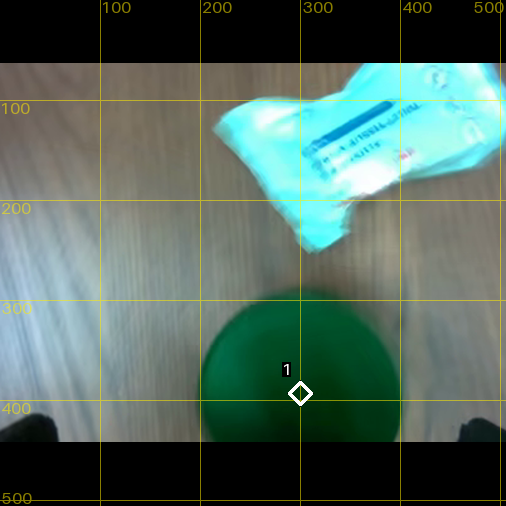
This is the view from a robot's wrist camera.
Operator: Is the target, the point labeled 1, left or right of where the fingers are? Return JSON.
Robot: {"estimate": "right"}
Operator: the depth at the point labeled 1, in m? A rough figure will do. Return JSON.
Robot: {"estimate_m": 0.13}
